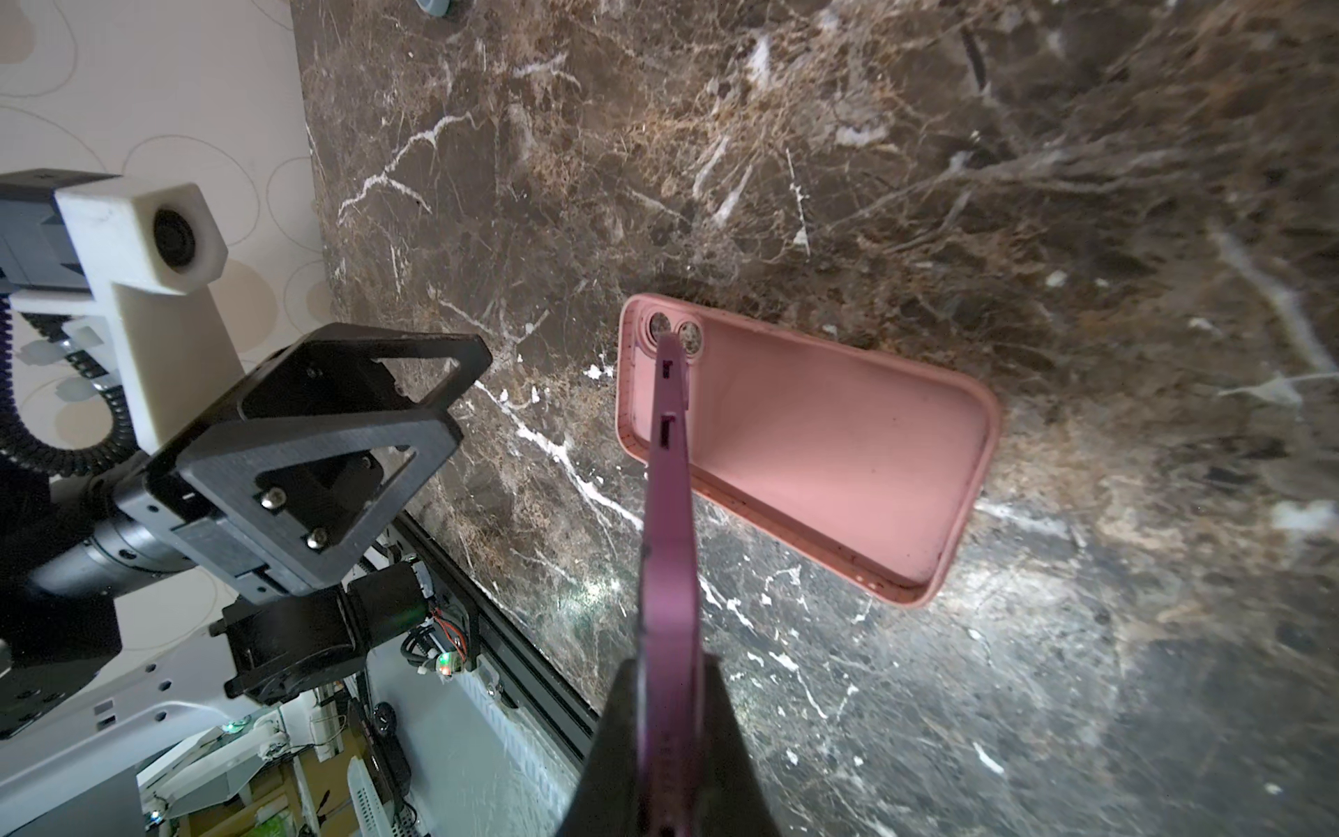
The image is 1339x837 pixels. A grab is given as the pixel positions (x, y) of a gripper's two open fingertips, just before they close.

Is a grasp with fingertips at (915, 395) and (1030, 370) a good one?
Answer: No

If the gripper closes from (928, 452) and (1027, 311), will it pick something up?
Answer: Yes

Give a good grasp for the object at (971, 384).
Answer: [[940, 428], [999, 335]]

